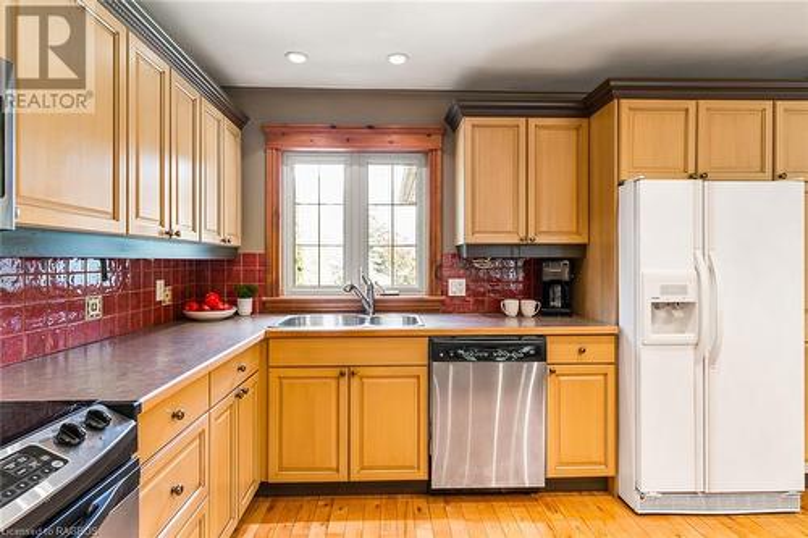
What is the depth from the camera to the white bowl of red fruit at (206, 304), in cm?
275.3
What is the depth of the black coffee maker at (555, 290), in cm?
293.9
